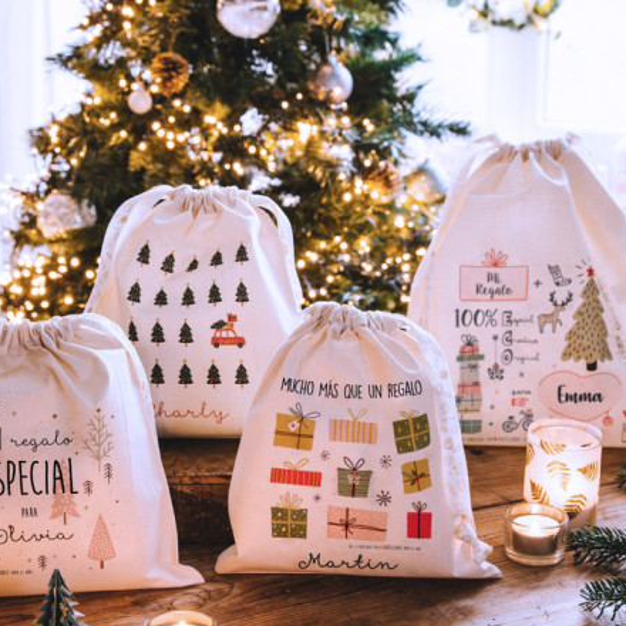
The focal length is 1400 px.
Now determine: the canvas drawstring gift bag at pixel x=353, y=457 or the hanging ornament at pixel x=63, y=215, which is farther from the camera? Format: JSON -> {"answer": "hanging ornament"}
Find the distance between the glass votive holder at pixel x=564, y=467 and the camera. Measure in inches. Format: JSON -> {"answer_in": 50.9}
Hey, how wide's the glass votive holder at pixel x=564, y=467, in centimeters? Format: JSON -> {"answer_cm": 7.2}
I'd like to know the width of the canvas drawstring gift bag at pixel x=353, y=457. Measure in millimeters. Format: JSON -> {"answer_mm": 231}
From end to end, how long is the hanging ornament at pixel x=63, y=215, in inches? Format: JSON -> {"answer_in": 2.8}
